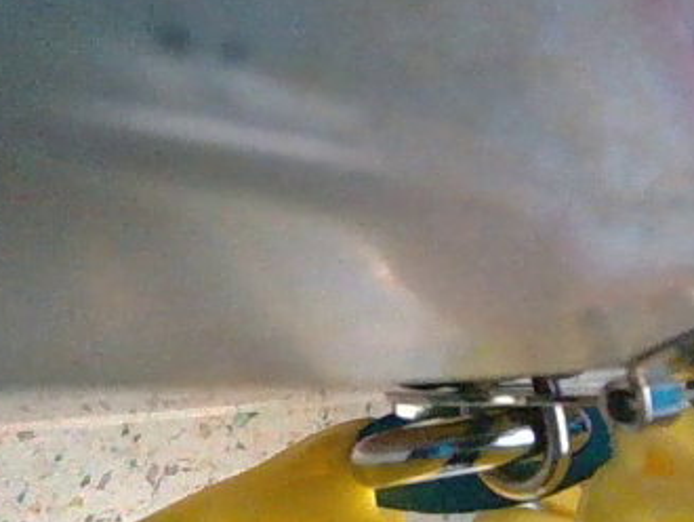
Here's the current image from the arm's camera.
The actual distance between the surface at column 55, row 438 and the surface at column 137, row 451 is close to 1.6 centimetres.
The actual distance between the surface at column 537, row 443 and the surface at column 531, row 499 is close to 0.8 centimetres.
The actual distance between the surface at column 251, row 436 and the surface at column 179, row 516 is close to 10.5 centimetres.
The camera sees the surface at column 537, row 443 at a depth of 8.1 centimetres.
